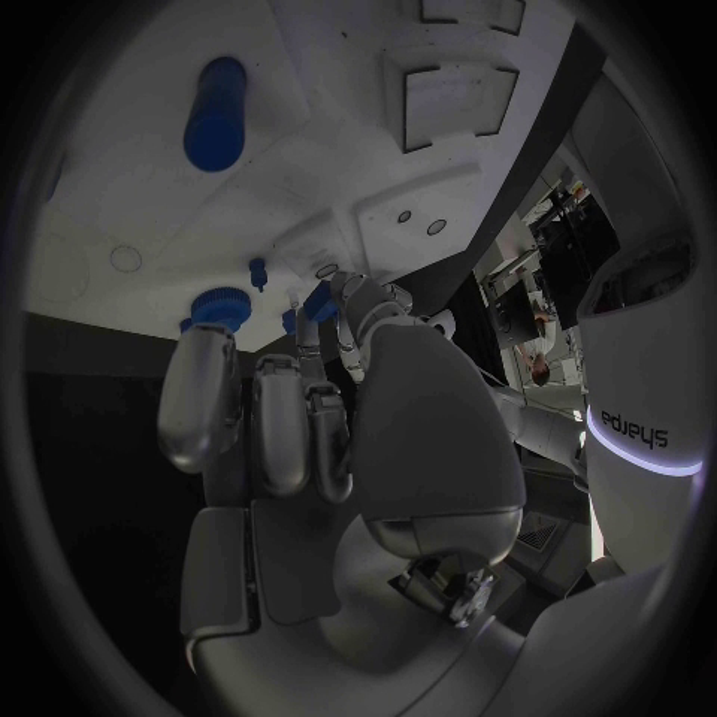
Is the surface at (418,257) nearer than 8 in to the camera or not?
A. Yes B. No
B.

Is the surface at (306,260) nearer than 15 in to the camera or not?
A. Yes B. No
A.

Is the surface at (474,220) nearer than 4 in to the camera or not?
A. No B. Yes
A.

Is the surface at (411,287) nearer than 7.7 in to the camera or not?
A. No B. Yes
A.

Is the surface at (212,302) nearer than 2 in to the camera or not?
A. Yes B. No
B.

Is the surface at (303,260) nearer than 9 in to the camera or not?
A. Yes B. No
A.

